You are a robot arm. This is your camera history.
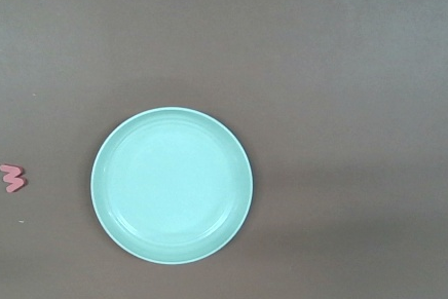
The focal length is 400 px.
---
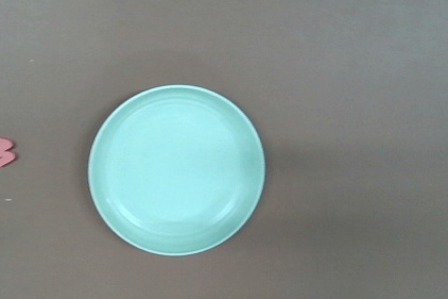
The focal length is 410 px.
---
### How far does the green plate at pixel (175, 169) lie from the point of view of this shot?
484 millimeters.

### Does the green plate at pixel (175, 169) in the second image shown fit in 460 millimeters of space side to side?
Yes.

